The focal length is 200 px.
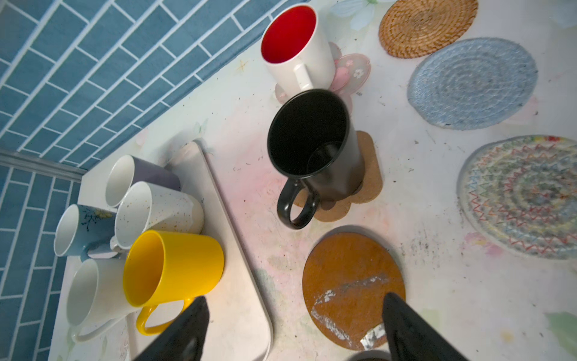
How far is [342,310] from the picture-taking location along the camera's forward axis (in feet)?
0.717

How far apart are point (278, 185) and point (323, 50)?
18.0 cm

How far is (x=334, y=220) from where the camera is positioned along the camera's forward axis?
0.833 feet

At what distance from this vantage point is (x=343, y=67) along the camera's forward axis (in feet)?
1.002

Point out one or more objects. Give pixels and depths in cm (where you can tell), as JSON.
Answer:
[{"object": "brown disc", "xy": [352, 287], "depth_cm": 21.9}, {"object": "black mug", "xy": [312, 146]}]

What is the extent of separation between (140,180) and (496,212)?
1.552ft

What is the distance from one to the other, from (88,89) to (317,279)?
0.642 metres

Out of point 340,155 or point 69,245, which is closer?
point 340,155

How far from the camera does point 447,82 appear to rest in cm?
23.4

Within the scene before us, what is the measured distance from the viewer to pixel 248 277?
0.955ft

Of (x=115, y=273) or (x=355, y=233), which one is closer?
(x=355, y=233)

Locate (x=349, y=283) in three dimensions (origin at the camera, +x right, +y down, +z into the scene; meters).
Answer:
(0.064, 0.098, 0.222)

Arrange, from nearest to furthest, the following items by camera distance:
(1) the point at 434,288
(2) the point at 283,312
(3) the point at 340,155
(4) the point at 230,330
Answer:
(3) the point at 340,155 → (1) the point at 434,288 → (2) the point at 283,312 → (4) the point at 230,330

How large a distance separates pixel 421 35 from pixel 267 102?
0.238 metres

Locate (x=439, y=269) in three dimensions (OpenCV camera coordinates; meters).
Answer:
(0.145, 0.075, 0.198)

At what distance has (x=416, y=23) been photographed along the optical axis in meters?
0.269

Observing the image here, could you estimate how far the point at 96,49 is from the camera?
0.408 meters

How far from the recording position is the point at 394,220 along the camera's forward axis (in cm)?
22.6
